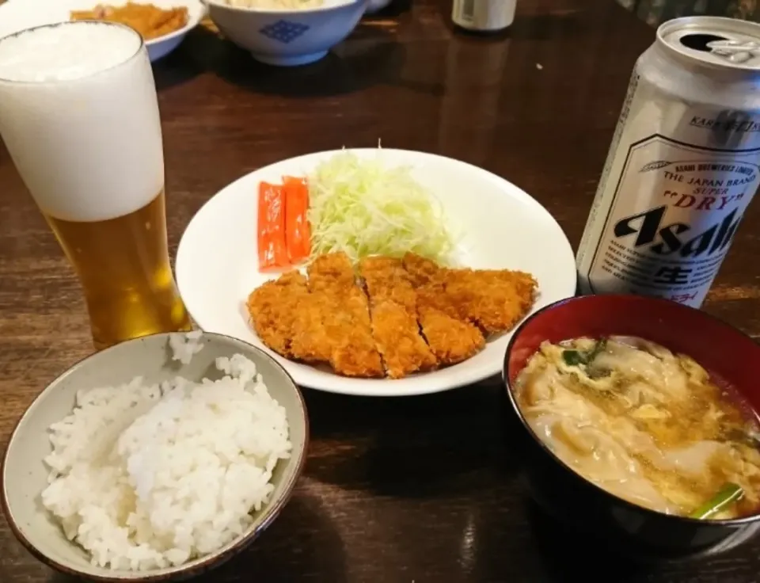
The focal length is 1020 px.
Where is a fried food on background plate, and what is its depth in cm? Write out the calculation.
Position in the image: (388, 312)
Edges: (252, 319), (530, 305)
Apparent span = √((530 - 252)² + (319 - 305)²) = 278 px
Actual span ≈ 14.7 cm
Distance = focal length · actual span / apparent span = 1020 · 14.7 / 278 = 53.9 cm
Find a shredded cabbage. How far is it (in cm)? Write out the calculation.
Position in the image: (374, 211)
Edges: (309, 191), (452, 238)
Apparent span = √((452 - 309)² + (238 - 191)²) = 151 px
Actual span ≈ 9.3 cm
Distance = focal length · actual span / apparent span = 1020 · 9.3 / 151 = 62.8 cm
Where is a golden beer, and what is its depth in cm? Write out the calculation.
Position in the image: (124, 272)
Edges: (104, 222), (150, 333)
Apparent span = √((150 - 104)² + (333 - 222)²) = 120 px
Actual span ≈ 6.1 cm
Distance = focal length · actual span / apparent span = 1020 · 6.1 / 120 = 51.9 cm
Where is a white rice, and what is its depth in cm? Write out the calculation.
Position in the image: (165, 466)
Edges: (54, 513), (284, 413)
Apparent span = √((284 - 54)² + (513 - 413)²) = 251 px
Actual span ≈ 10.7 cm
Distance = focal length · actual span / apparent span = 1020 · 10.7 / 251 = 43.5 cm
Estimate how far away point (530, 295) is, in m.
0.545
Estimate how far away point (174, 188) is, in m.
0.667
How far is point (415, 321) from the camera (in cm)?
54.0
